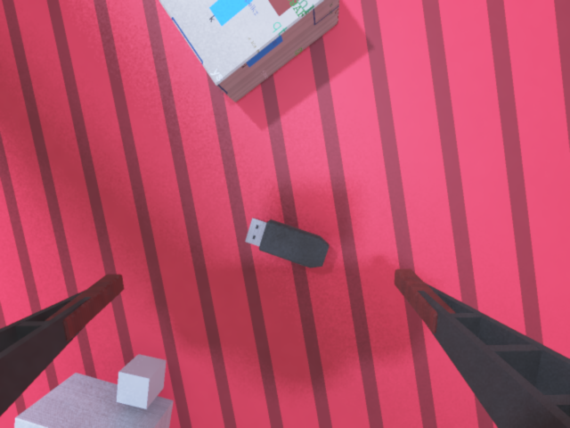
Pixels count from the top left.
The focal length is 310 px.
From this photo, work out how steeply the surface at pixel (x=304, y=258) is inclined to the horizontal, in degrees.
0

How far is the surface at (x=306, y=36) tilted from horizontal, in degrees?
90

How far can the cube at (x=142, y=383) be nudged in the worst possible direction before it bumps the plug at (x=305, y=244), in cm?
9.5

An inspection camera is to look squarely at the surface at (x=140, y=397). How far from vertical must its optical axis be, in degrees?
0

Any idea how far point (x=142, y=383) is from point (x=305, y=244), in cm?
12.3

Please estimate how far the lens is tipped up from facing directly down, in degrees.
9

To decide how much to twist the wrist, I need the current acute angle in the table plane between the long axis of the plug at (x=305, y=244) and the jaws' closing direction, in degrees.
19

